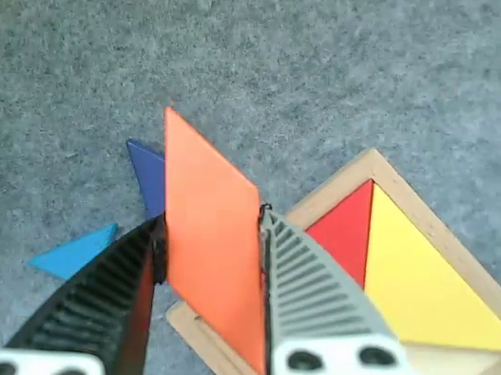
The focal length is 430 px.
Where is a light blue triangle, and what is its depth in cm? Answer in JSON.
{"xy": [65, 259], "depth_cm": 20.4}
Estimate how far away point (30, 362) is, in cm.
7.4
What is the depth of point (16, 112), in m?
0.210
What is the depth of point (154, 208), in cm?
19.9
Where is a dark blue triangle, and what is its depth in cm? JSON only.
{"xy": [147, 161], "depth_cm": 19.7}
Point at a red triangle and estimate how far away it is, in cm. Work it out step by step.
Pixel: (341, 231)
Edge pixels: (308, 228), (368, 233)
Span in pixels = √((368 − 308)² + (233 − 228)²) = 60 px
Actual span ≈ 2.5 cm
Depth = focal length × actual span / span in pixels = 430 × 2.5 / 60 = 17.9 cm
